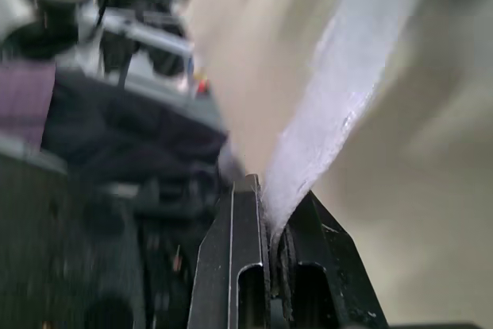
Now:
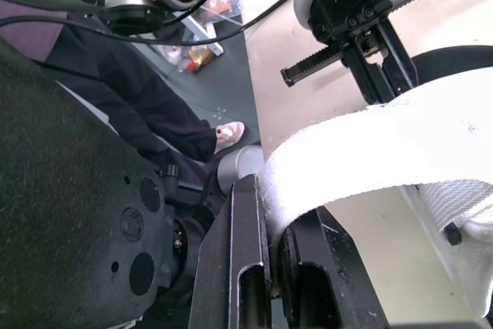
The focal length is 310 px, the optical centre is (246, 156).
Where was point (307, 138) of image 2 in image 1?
moved
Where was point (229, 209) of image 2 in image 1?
on the gripper
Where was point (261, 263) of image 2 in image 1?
on the gripper
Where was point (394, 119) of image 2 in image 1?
moved
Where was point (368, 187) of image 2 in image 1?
moved
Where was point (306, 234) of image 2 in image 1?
on the gripper
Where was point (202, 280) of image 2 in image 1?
on the gripper
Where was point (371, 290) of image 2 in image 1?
on the gripper
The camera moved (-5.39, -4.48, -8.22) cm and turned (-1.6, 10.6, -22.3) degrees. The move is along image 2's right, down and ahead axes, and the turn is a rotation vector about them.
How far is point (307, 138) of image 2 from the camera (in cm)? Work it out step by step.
Same point in image 1: it moved, so can't triangulate
Depth by eye ≈ 7.2 cm
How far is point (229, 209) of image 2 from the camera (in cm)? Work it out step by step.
Same point in image 1: it moves with the camera, so can't triangulate
Depth by eye ≈ 7.3 cm
